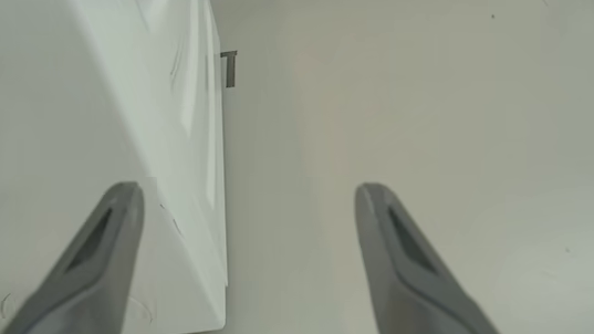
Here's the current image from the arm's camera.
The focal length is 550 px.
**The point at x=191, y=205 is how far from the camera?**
37.0 centimeters or so.

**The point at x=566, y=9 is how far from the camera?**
71.7 centimeters or so.

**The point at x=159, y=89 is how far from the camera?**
32.4 centimeters or so.

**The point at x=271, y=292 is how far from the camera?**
47.7 centimeters or so.

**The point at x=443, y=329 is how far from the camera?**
7.7 centimeters or so.

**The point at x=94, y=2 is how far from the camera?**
22.4 centimeters or so.

